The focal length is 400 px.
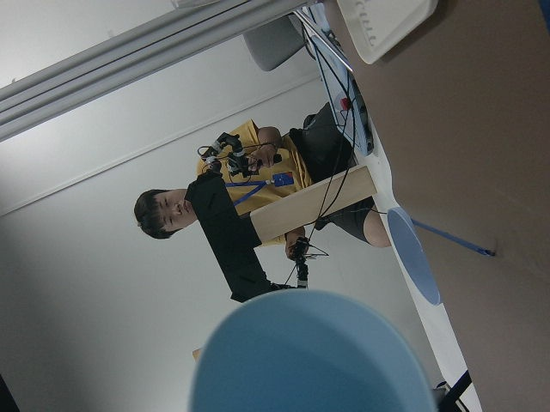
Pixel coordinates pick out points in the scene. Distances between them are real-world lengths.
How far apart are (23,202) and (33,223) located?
146 mm

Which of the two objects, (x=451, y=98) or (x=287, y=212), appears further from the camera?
(x=287, y=212)

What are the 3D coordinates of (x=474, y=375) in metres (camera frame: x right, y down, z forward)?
(0.333, 0.280, 0.665)

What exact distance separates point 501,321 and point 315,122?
112.0cm

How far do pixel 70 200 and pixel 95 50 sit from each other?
218.1 centimetres

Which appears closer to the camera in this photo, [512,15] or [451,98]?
[512,15]

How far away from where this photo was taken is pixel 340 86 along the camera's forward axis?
1.008m

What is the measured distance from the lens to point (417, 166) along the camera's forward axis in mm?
520

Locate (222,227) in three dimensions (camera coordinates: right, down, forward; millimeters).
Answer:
(-165, 58, 1236)

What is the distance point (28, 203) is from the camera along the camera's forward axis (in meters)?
2.489

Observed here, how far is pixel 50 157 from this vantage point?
2.470 metres

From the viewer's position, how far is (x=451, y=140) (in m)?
0.399

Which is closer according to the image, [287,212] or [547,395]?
[547,395]

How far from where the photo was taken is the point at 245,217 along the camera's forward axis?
4.091 ft

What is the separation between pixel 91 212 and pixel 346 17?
7.792ft

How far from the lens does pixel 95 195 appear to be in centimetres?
249.5

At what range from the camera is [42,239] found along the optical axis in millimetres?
2518

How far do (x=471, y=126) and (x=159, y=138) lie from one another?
2.324 meters

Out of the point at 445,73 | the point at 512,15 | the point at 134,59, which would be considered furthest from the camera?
the point at 134,59

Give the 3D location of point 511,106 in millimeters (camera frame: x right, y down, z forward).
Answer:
(171, -73, 288)

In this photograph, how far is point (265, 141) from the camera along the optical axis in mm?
1706

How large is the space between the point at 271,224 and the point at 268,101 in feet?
4.607

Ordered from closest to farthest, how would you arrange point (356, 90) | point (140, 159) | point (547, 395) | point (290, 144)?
point (547, 395), point (356, 90), point (290, 144), point (140, 159)
